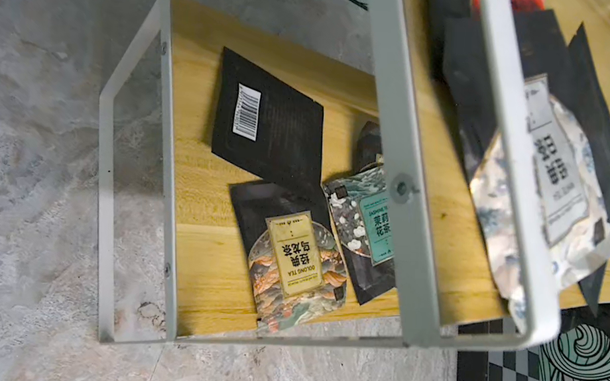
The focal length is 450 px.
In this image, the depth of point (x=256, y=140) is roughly 297 millimeters.
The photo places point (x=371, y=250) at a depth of 341 millimeters.
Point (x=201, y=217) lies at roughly 265 millimeters from the camera.
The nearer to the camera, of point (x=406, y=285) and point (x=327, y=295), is point (x=406, y=285).
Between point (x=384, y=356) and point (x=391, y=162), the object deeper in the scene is point (x=384, y=356).
